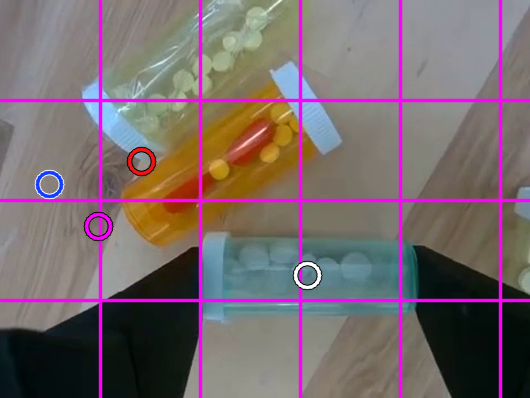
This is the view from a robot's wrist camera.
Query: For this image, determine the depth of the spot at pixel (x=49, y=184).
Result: I'd say 13 centimeters.
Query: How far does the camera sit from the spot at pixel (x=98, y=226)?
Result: About 13 centimeters.
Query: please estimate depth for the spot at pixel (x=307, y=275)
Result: Estimated at 10 centimeters.
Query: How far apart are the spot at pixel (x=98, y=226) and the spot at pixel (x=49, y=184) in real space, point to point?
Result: approx 2 centimeters
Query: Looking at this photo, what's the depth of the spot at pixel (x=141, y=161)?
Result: I'd say 12 centimeters.
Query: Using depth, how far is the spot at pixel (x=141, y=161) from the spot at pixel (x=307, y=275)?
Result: Roughly 7 centimeters.
